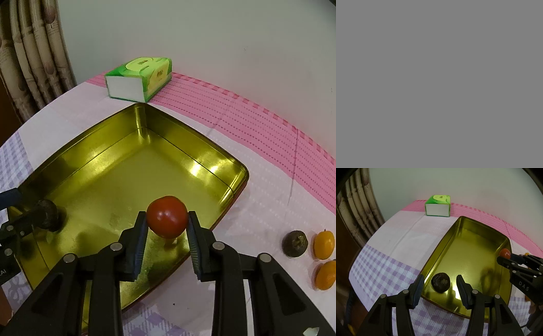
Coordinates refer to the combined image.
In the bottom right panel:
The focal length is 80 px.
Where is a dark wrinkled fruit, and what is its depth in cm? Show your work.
Position in the image: (440, 282)
Opposite edges: (432, 288), (449, 277)
Size in the image = √((449 - 432)² + (288 - 277)²) = 20 px
True size ≈ 3.6 cm
Depth = focal length · true size / size in the image = 80 · 3.6 / 20 = 14.4 cm
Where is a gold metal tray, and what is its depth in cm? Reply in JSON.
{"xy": [465, 229], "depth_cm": 24.8}
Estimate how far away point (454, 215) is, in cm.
30.6
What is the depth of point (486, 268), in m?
0.176
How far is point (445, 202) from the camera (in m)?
0.247
